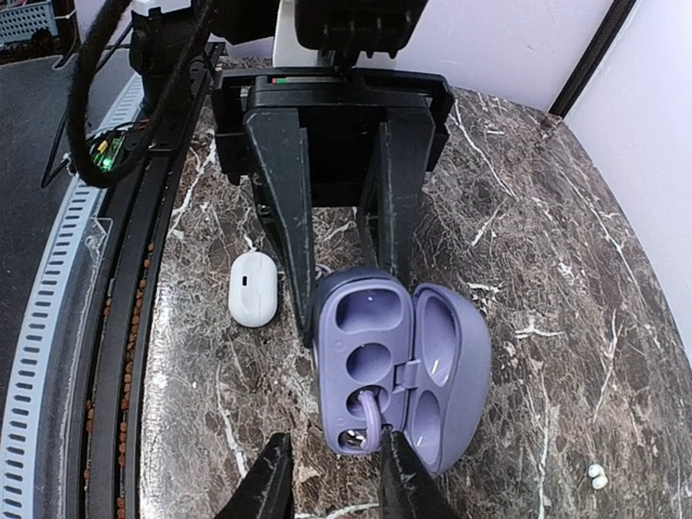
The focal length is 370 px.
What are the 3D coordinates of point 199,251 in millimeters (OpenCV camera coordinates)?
(-125, -8, 325)

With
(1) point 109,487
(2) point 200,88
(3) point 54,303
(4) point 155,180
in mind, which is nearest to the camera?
(1) point 109,487

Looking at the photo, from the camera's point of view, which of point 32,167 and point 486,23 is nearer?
point 32,167

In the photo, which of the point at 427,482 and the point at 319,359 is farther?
the point at 319,359

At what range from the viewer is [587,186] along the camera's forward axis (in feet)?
1.748

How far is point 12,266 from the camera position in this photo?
266 mm

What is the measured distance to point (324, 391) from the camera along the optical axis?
104mm

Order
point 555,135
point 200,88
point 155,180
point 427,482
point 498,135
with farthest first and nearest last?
1. point 555,135
2. point 498,135
3. point 200,88
4. point 155,180
5. point 427,482

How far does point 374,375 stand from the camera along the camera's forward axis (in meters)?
0.105

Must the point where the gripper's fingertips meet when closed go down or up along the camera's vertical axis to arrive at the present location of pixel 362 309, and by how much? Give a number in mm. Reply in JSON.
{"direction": "up", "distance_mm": 38}

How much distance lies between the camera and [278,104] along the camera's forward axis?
4.83 inches

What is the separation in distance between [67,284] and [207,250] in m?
0.138

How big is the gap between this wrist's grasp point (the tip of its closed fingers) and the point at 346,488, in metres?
0.186

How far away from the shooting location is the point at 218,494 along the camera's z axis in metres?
0.219

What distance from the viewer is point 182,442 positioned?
0.766 feet

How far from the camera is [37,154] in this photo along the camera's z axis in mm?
344

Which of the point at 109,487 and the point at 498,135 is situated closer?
the point at 109,487

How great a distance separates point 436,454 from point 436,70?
27.85 inches

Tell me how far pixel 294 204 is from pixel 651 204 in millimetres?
692

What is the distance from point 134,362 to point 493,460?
30.8 cm

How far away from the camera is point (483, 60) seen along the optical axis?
2.022ft

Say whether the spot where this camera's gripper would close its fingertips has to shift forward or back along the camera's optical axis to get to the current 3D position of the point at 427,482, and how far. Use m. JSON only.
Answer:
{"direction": "back", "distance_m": 0.027}

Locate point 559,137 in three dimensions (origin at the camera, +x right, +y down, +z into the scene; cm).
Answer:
(43.7, -23.9, 60.6)

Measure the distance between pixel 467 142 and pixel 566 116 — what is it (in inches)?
16.28

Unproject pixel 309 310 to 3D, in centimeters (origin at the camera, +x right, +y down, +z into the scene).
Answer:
(-0.8, 1.5, 11.3)

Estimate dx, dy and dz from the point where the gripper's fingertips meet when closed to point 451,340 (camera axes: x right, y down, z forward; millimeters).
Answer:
(30, -31, 1)

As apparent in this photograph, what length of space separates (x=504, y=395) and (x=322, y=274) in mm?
203
